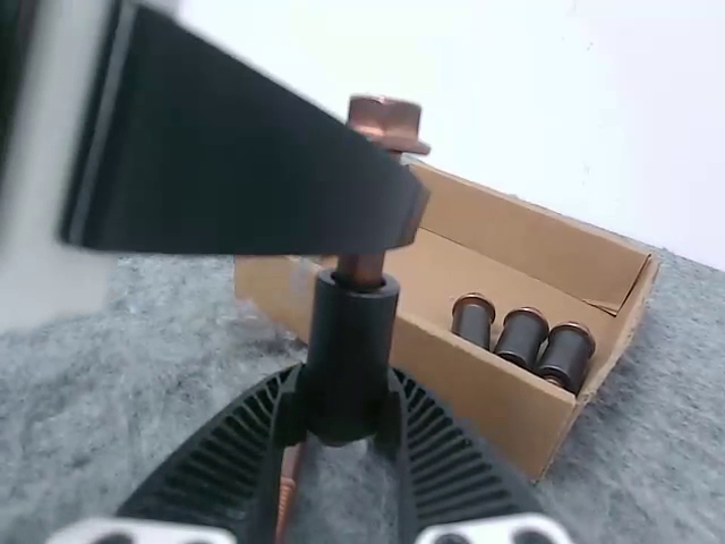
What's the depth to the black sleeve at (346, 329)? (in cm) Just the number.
10.6

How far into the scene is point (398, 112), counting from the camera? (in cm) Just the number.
9.8

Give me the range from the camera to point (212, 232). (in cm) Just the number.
6.2

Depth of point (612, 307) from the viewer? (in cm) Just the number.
28.1

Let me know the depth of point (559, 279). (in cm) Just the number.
29.4

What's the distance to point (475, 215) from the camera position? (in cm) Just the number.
31.1

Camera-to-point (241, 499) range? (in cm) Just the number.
7.9

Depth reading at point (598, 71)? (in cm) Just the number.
37.8

